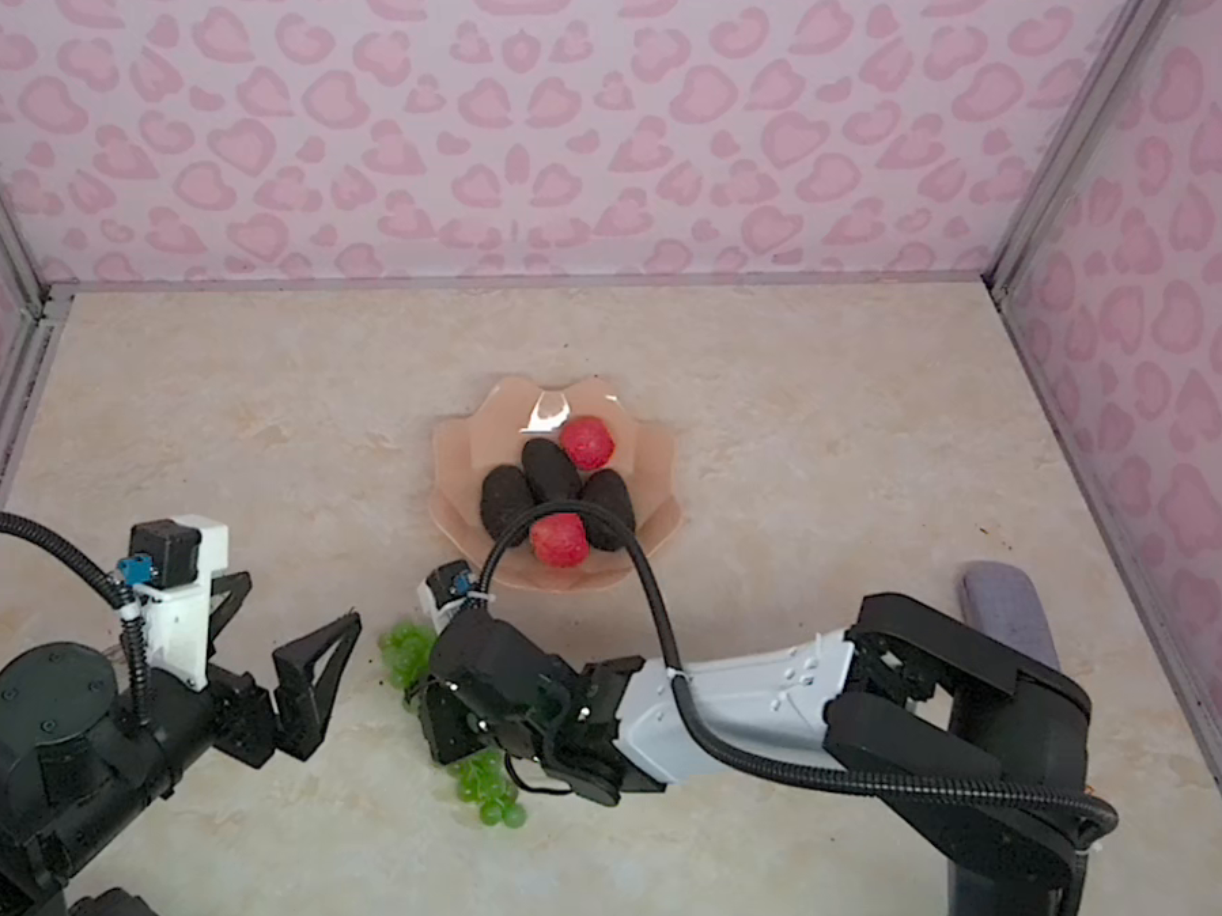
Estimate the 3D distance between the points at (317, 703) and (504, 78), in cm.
68.9
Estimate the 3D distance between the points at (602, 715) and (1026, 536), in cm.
58.7
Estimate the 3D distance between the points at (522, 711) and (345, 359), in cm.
56.5
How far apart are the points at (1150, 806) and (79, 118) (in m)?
1.194
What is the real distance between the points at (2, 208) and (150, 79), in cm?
26.1
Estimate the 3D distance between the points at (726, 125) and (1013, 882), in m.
0.798
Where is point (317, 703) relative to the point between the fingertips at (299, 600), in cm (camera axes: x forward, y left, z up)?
-6.0, -2.0, -4.8
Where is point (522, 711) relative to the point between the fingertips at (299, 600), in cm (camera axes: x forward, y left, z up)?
2.6, -14.7, -8.1
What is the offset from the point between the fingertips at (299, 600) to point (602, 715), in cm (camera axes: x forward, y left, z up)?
-0.2, -19.8, -7.5
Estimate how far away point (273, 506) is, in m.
1.040
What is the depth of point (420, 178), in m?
1.148
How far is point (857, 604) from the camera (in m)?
0.966
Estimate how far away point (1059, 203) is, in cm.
115.3
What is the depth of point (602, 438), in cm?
101.4
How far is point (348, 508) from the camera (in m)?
1.038
